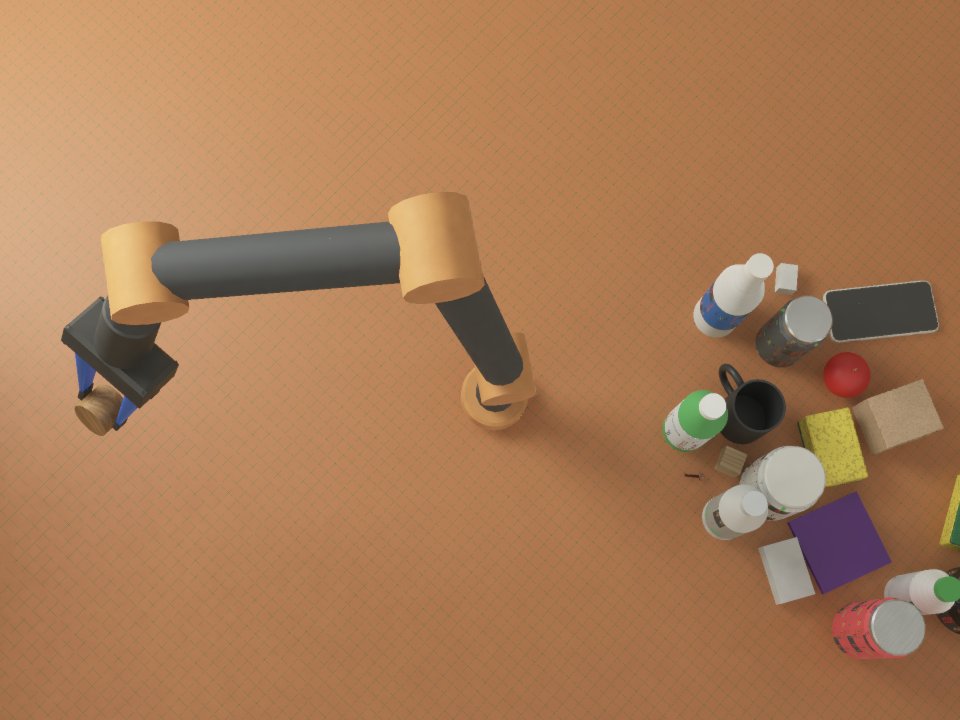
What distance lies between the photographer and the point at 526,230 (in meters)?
1.815

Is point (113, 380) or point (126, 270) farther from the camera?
point (113, 380)

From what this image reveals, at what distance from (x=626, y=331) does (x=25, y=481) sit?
798mm

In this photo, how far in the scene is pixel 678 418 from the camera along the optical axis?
166.6cm

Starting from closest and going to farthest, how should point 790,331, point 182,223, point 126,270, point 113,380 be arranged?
point 126,270
point 113,380
point 790,331
point 182,223

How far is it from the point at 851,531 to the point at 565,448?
1.260ft

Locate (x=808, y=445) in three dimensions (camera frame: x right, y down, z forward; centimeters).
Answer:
(42.7, 11.1, 174.9)

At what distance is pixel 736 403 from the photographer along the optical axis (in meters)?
1.775

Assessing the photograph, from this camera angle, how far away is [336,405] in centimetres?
174.6

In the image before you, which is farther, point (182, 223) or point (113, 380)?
point (182, 223)

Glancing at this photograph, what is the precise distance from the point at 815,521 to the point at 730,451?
0.471 ft

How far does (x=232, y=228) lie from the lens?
179.2 cm

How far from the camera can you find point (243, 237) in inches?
43.96

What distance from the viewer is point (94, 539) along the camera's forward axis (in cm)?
169.0

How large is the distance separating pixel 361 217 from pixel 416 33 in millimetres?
279

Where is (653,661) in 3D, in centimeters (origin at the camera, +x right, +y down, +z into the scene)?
(21.9, 38.0, 169.7)

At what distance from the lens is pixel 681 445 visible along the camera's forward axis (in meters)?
1.726
